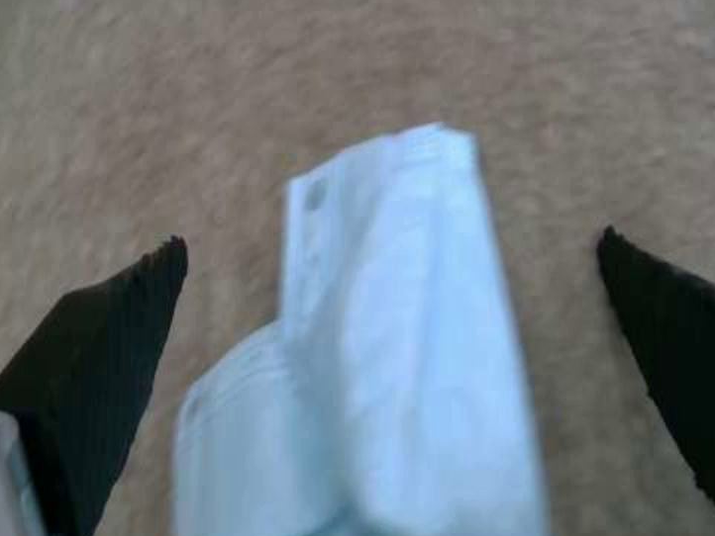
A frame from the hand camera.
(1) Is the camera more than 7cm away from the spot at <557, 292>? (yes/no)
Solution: yes
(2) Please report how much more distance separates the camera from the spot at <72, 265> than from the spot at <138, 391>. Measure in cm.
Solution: 5.4
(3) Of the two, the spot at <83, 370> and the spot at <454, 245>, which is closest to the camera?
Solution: spot at <83, 370>
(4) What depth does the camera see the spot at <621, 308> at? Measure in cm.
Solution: 10.9
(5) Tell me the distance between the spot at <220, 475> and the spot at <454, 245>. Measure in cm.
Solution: 6.5
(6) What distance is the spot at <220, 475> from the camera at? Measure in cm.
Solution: 10.8
